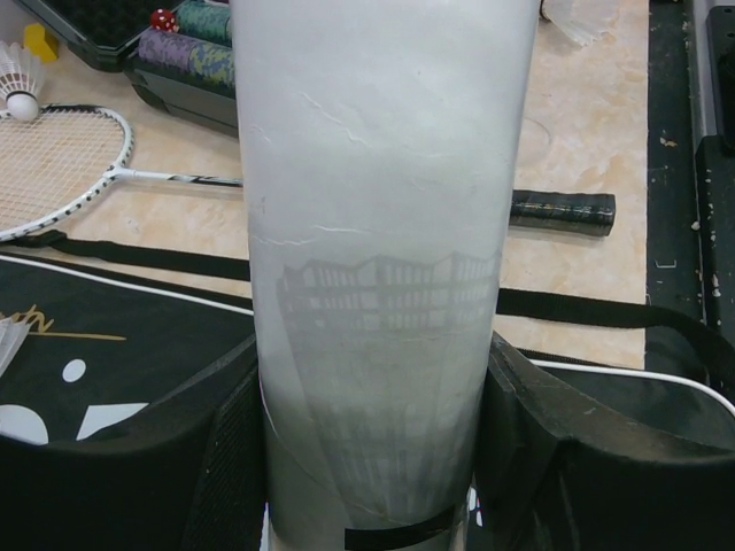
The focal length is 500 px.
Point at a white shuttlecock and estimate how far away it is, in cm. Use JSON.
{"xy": [8, 66], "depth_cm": 50.9}
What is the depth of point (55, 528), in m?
0.05
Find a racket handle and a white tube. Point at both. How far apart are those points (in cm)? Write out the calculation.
Racket handle: pixel (580, 212), depth ~ 34.9 cm
White tube: pixel (384, 80), depth ~ 7.5 cm
Difference in the image plane ~ 14.2 cm
Depth difference = 34.9 - 7.5 = 27.4 cm
Total distance = sqrt(difference in the image plane**2 + depth difference**2) = sqrt(14.2**2 + 27.4**2) = 30.9 cm
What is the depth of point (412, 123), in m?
0.08
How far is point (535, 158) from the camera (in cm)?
40.9
